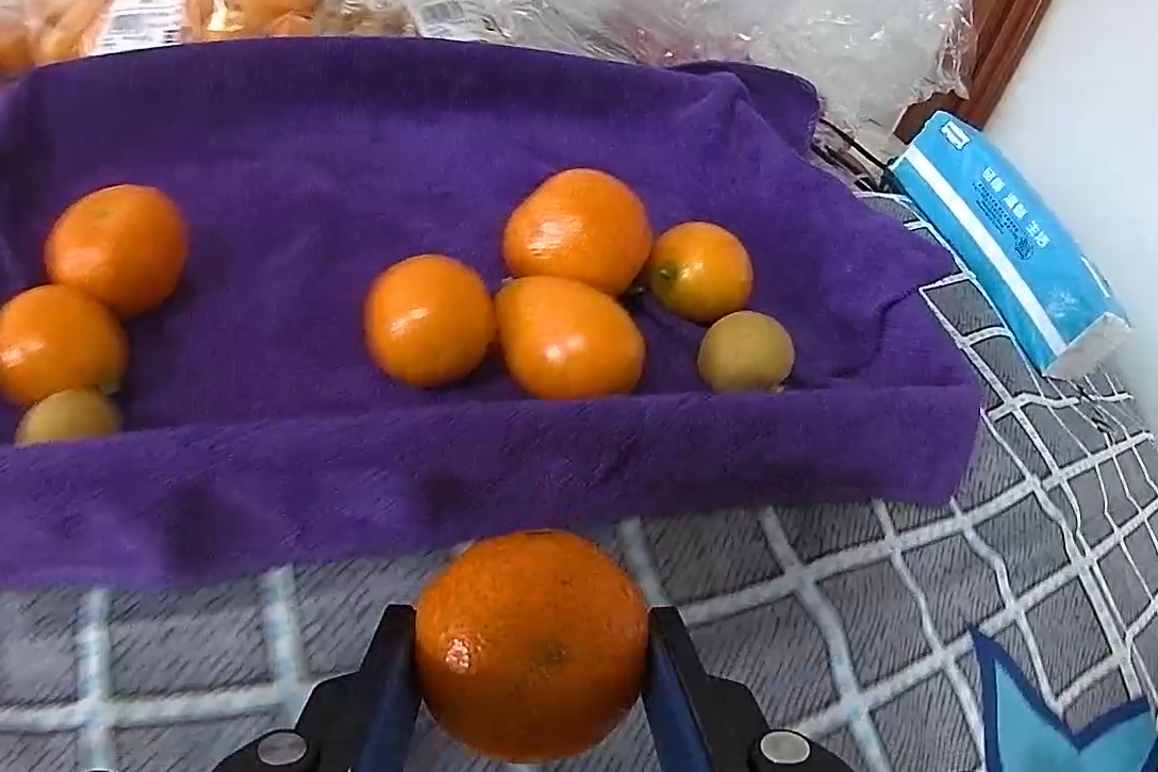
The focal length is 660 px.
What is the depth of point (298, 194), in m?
0.202
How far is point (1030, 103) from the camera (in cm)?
40.2
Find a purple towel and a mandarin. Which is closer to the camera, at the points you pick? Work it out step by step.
Purple towel: at (351, 145), depth ≈ 22.6 cm
Mandarin: at (532, 645), depth ≈ 9.7 cm
Depths: 9.7 < 22.6
Answer: mandarin
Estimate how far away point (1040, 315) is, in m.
0.254
